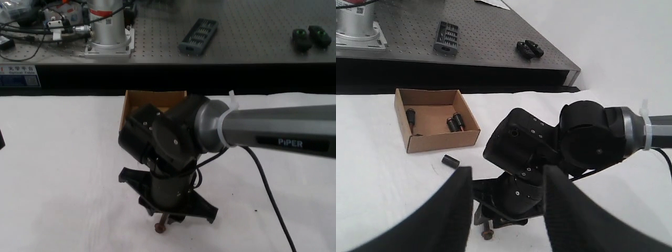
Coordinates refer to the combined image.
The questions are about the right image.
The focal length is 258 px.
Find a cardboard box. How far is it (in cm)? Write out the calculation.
Position in the image: (443, 141)
Edge pixels: (398, 121), (471, 113)
Apparent size = sqrt((471 - 398)**2 + (121 - 113)**2) = 73 px
Actual size ~ 15.7 cm
Depth = focal length * actual size / apparent size = 258 * 15.7 / 73 = 55.5 cm
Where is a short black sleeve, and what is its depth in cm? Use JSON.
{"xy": [450, 162], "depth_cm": 52.2}
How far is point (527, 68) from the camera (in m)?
0.891
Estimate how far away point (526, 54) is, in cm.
93.7
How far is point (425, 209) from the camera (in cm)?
8.1
